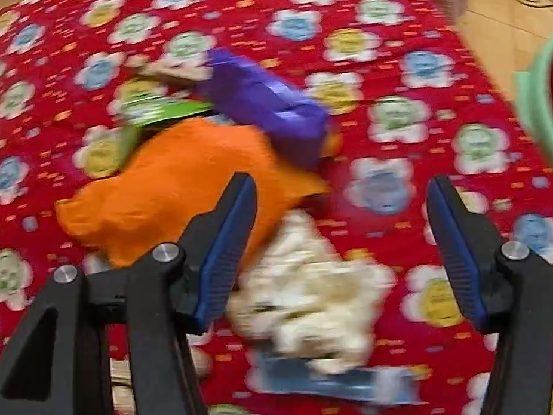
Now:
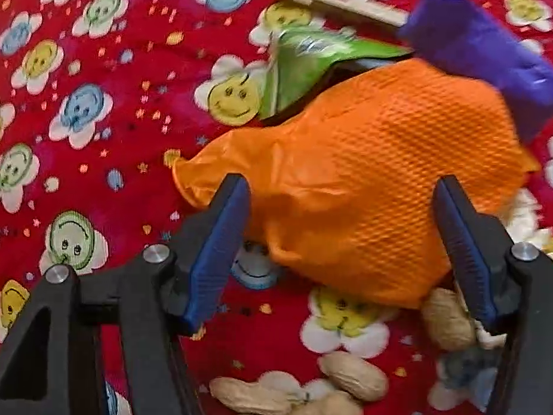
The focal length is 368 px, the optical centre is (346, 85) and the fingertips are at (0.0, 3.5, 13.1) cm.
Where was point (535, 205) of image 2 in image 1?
[322, 222]
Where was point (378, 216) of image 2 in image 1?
[167, 233]
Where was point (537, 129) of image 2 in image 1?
[314, 158]
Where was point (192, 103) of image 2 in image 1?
[73, 164]
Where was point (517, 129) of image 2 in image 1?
[278, 161]
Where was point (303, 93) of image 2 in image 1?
[131, 150]
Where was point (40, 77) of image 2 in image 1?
out of view
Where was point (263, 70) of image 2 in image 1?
[119, 134]
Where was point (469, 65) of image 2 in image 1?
[248, 113]
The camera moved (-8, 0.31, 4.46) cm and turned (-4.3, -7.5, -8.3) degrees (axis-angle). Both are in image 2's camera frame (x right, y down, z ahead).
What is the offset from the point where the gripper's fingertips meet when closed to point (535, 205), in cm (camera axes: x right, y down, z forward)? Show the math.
Match in image 1: (322, 222)
Lens distortion: too large to triangulate
Depth by eye: about 15.1 cm
Right of the camera: about 9.0 cm
Down from the camera: about 5.7 cm
From the fingertips = (right, down, depth) - fingertips = (9.0, 5.7, 15.1) - (0.0, 3.5, 13.1) = (9.0, 2.2, 2.0) cm
Between the fingers? no
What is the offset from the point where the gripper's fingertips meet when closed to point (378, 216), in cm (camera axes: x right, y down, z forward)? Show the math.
Match in image 1: (167, 233)
Lens distortion: too large to triangulate
Depth by eye: about 11.2 cm
Right of the camera: about 1.0 cm
Down from the camera: about 4.2 cm
From the fingertips = (right, down, depth) - fingertips = (1.0, 4.2, 11.2) - (0.0, 3.5, 13.1) = (1.0, 0.7, -1.9) cm
Between the fingers? yes
